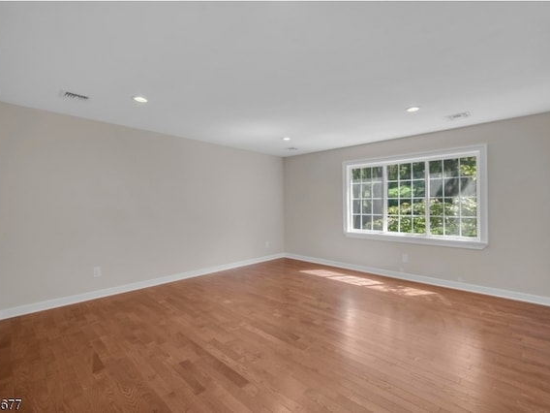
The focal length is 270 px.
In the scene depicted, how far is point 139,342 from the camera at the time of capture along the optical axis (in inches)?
99.1

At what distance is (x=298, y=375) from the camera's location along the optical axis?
1.99 meters

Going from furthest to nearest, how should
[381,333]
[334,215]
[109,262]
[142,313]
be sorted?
1. [334,215]
2. [109,262]
3. [142,313]
4. [381,333]

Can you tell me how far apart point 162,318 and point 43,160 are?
2.42m

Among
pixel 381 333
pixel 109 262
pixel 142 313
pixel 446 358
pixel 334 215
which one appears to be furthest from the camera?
pixel 334 215

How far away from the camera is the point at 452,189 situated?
406 cm

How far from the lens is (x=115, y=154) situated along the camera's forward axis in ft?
12.8

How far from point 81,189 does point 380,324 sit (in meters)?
4.05

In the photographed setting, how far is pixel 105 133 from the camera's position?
3809mm

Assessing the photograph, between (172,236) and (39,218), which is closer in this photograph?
(39,218)

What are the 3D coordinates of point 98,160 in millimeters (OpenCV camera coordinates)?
(-2442, -636, 3759)

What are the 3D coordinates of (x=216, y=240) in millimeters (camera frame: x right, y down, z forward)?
(-1110, 653, 5123)

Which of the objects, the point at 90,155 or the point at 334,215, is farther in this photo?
the point at 334,215

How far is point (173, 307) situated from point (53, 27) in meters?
2.89

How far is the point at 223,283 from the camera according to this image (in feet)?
14.2

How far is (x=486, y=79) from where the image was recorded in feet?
7.94

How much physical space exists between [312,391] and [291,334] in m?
0.79

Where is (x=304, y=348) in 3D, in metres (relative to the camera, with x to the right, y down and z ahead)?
(0.26, 1.25, 2.36)

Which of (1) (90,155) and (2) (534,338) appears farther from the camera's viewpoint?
(1) (90,155)

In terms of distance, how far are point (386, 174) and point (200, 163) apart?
11.1 feet

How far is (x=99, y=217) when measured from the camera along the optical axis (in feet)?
12.3

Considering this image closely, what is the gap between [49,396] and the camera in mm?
1834

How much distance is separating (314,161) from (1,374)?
530 cm
